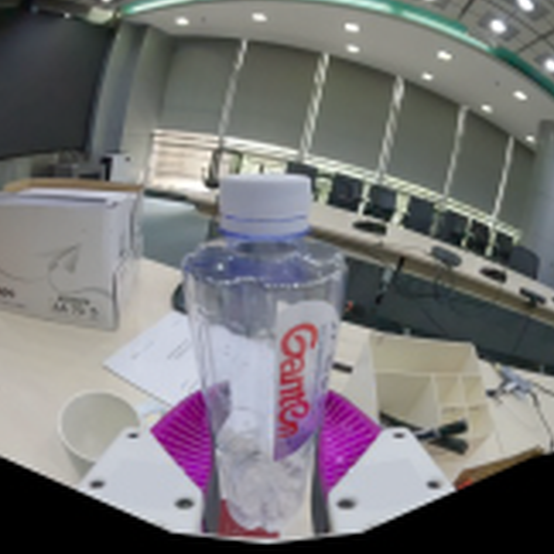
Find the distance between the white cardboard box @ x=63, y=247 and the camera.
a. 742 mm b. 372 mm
b

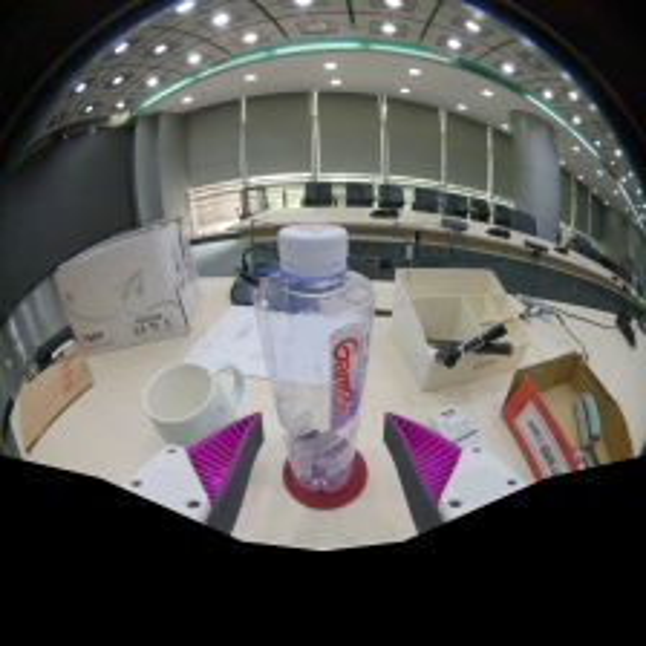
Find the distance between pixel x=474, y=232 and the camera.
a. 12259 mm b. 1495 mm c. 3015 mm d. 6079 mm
b

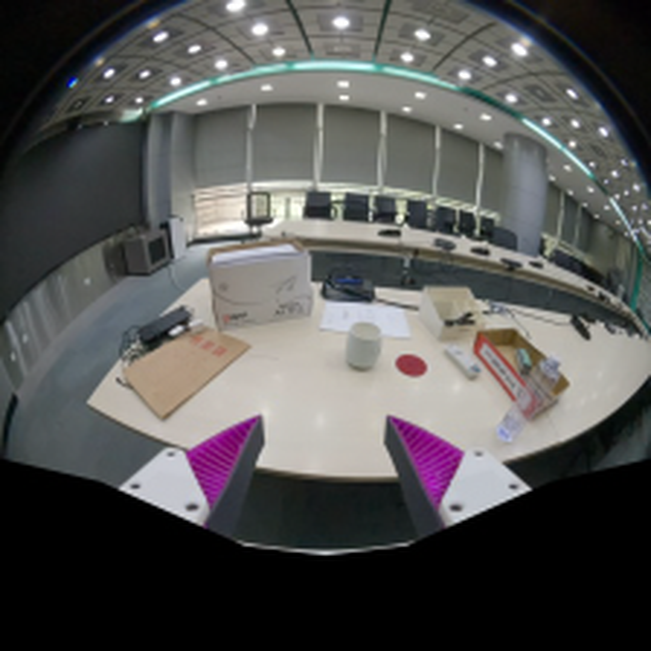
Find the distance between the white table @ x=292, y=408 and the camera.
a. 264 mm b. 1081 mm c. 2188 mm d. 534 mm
d

